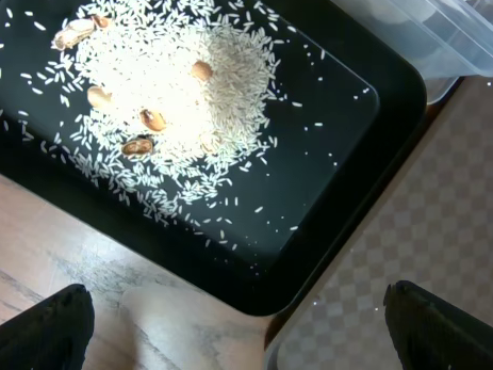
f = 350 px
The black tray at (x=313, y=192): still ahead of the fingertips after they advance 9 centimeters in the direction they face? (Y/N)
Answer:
Y
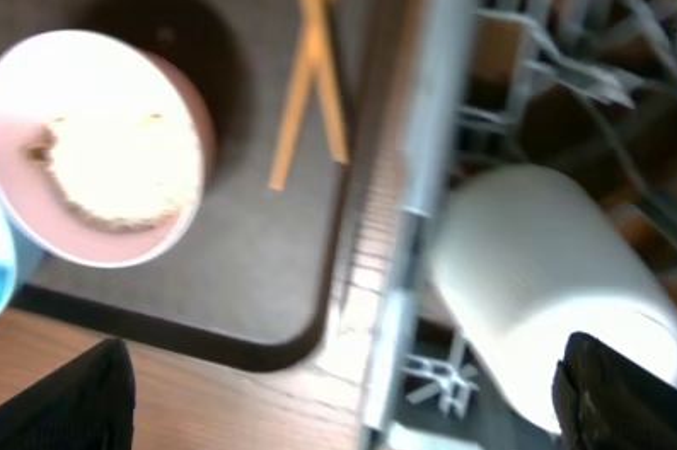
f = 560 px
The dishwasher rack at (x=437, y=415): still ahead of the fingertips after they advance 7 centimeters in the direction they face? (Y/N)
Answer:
Y
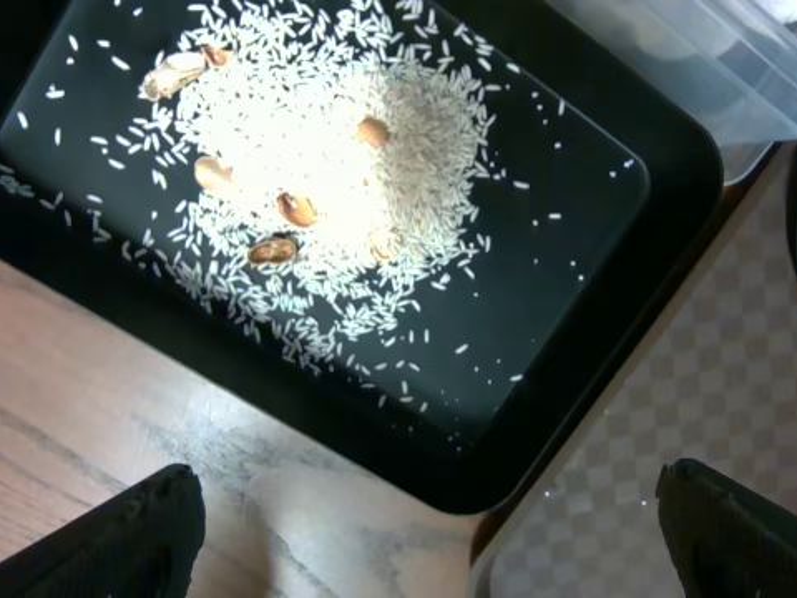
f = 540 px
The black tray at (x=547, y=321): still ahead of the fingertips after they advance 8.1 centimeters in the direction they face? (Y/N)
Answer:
Y
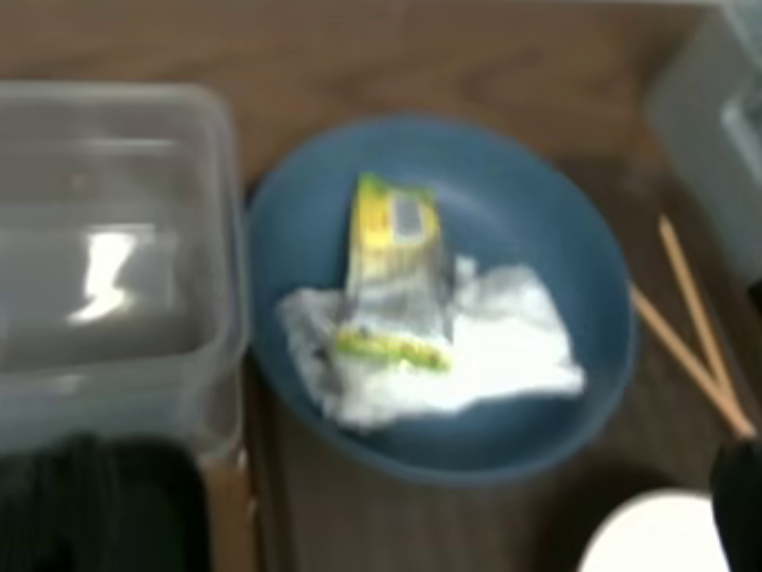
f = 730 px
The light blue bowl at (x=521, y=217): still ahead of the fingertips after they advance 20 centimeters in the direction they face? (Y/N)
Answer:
Y
